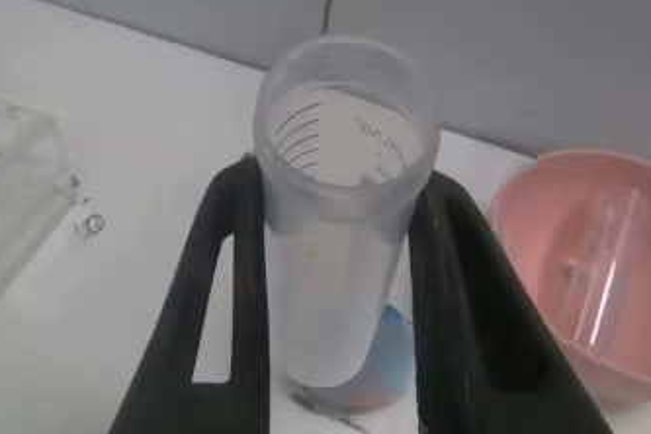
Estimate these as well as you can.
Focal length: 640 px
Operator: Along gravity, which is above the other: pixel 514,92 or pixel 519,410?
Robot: pixel 519,410
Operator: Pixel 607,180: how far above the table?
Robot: about 6.0 centimetres
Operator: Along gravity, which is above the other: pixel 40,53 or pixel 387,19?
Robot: pixel 387,19
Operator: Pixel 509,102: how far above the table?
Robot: about 4.2 centimetres
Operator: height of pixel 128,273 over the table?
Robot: about 0.0 centimetres
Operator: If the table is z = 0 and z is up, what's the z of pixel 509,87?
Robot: about 5.4 centimetres
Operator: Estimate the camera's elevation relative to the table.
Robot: about 32.7 centimetres
